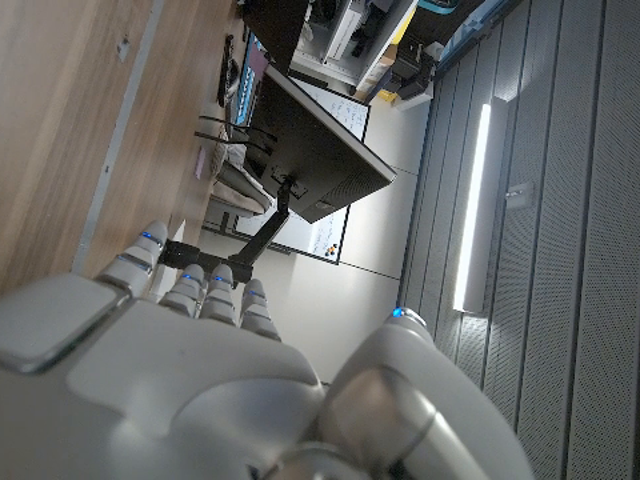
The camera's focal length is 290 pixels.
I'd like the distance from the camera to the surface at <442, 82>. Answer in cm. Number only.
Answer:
288.6
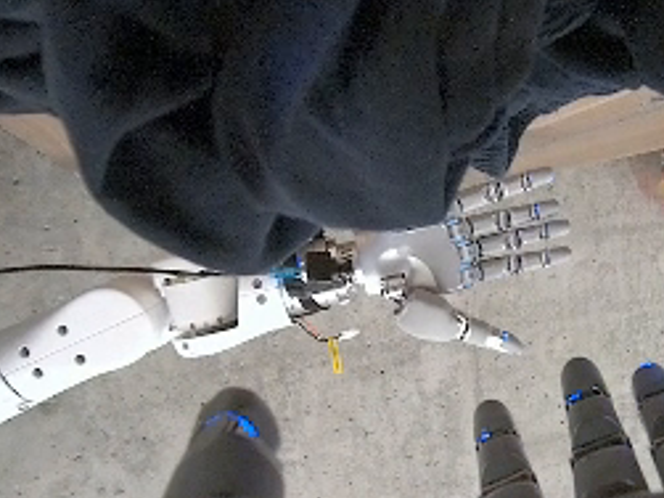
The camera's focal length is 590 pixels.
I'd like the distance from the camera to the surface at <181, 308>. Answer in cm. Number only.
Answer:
57.9
